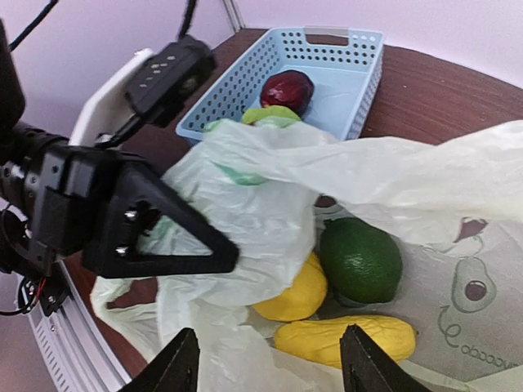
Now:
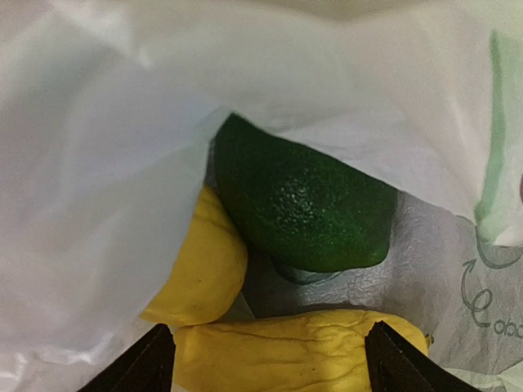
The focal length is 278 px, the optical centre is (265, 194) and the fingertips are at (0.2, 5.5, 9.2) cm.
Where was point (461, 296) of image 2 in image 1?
[438, 325]
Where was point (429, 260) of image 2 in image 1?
[420, 303]
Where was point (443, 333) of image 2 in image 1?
[424, 346]
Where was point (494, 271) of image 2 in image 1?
[463, 314]
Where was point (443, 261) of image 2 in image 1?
[428, 304]
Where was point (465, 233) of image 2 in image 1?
[444, 290]
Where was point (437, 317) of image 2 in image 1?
[421, 335]
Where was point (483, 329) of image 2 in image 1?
[453, 349]
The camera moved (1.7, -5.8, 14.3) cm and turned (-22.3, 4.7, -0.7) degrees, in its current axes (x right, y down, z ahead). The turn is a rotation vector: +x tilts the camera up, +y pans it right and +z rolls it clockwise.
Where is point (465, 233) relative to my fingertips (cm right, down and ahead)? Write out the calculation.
Same point in image 1: (444, 290)
Lens distortion: too large to triangulate
Estimated depth ~ 12.6 cm
Right of the camera ~ 11.2 cm
Down from the camera ~ 2.2 cm
From the fingertips = (right, down, depth) - fingertips = (11.2, 2.2, 12.6) - (0.2, 5.5, 9.2) = (11.0, -3.3, 3.4) cm
Between the fingers? no
